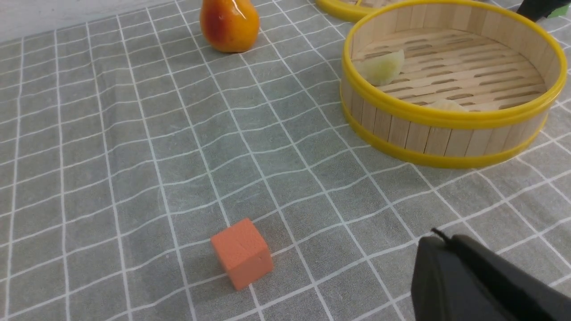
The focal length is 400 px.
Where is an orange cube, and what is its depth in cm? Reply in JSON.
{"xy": [238, 243], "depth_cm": 31.7}
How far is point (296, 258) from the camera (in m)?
0.343
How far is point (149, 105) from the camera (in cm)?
50.9
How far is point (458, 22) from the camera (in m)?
0.504
